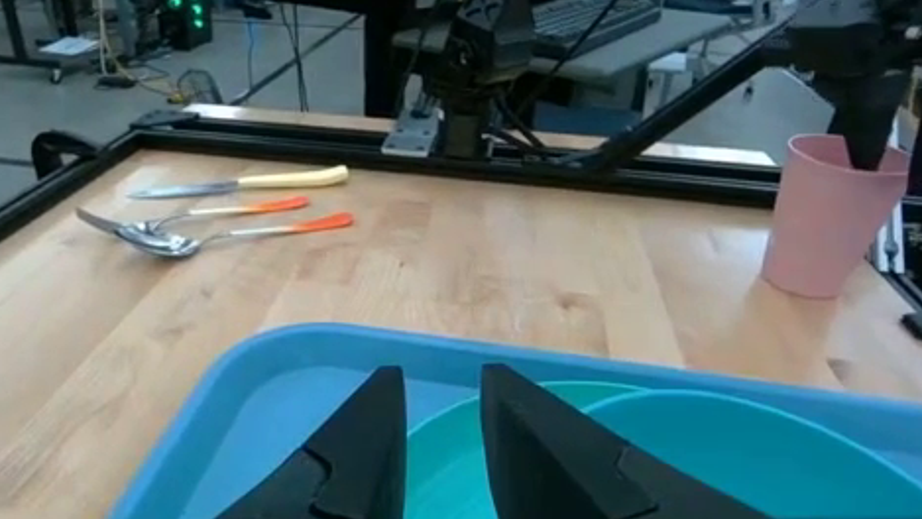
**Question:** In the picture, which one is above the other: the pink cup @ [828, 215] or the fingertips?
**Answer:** the pink cup @ [828, 215]

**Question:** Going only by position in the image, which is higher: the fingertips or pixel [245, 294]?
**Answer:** pixel [245, 294]

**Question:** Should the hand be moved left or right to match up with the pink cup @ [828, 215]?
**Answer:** right

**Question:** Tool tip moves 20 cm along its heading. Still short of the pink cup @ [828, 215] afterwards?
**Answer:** yes

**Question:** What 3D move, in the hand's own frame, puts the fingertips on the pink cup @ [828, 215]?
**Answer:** 30.0 cm right, 5.5 cm down, 32.6 cm forward

